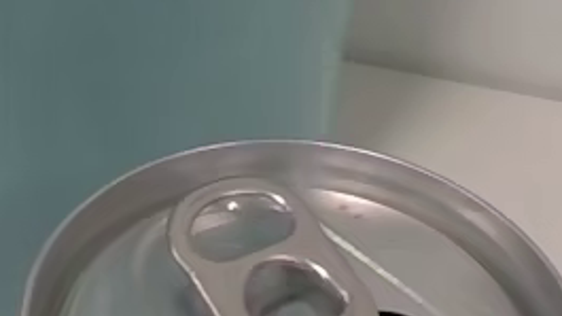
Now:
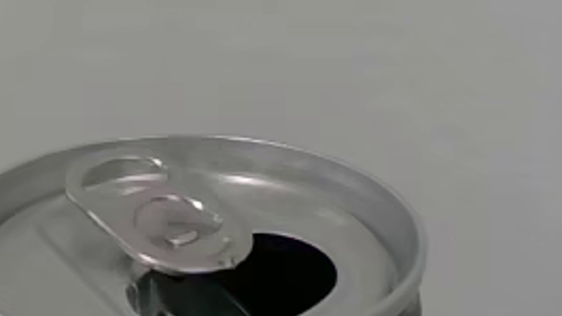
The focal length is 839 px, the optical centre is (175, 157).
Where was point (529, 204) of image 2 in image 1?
out of view
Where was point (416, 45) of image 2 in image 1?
out of view
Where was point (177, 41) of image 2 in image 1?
out of view
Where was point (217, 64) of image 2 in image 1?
out of view
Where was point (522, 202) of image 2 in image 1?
out of view
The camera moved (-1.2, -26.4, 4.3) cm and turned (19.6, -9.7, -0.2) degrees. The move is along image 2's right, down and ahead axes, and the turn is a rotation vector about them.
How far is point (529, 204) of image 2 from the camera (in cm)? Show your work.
In image 1: out of view, so can't triangulate
Depth ≈ 21.3 cm
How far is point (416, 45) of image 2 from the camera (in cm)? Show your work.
In image 1: out of view, so can't triangulate
Depth ≈ 21.1 cm
